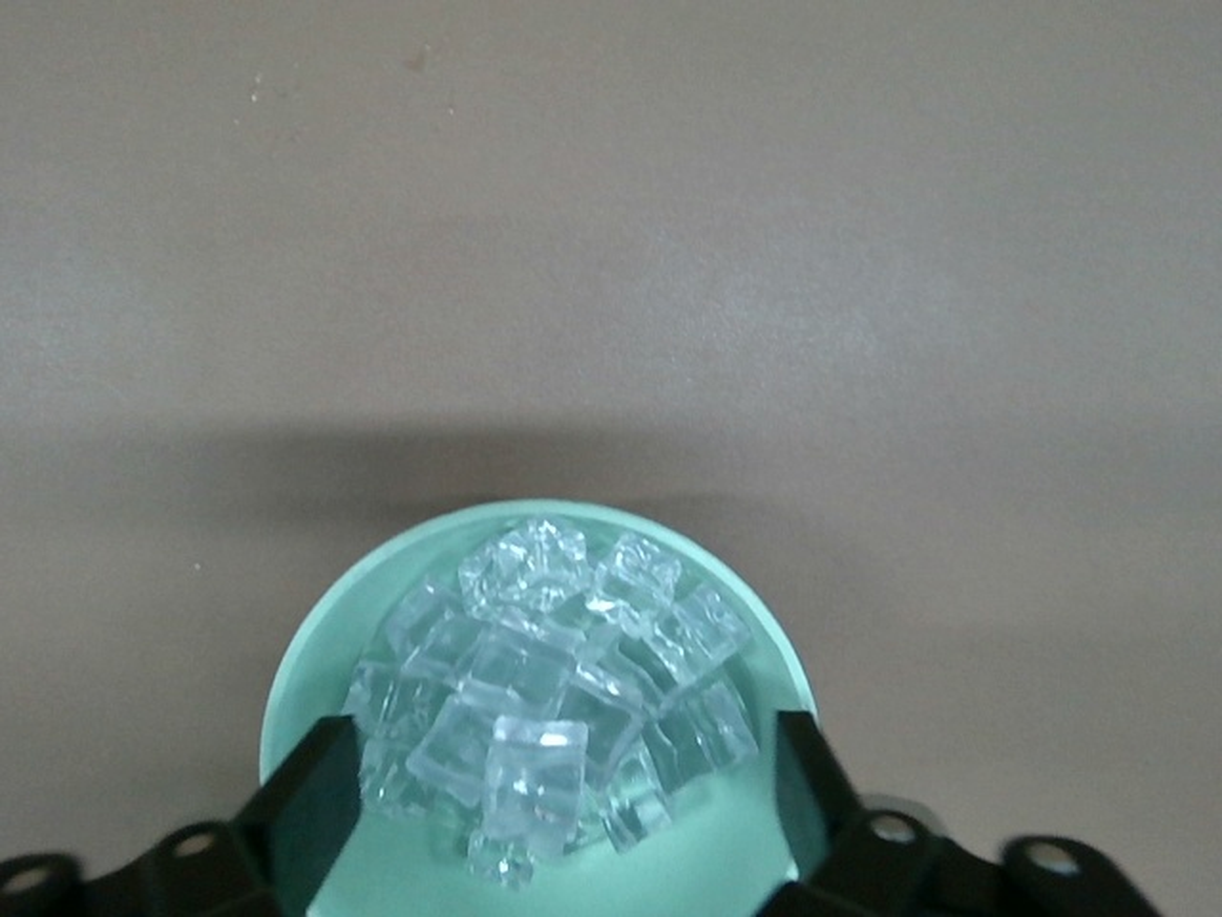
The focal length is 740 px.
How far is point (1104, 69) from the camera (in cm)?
21.0
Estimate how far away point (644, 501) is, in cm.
22.1
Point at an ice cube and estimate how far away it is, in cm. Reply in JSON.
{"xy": [447, 763], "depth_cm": 20.1}
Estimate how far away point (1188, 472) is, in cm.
22.0
